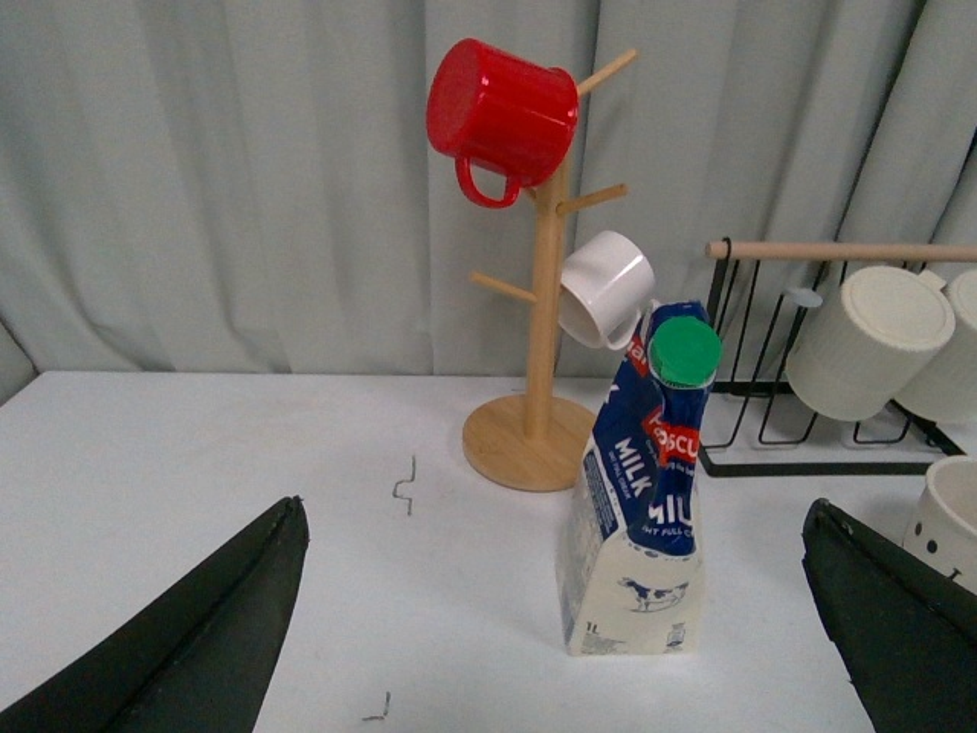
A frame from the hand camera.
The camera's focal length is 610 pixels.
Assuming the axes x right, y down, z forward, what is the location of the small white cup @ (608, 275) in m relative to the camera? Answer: (0.091, -0.076, 0.461)
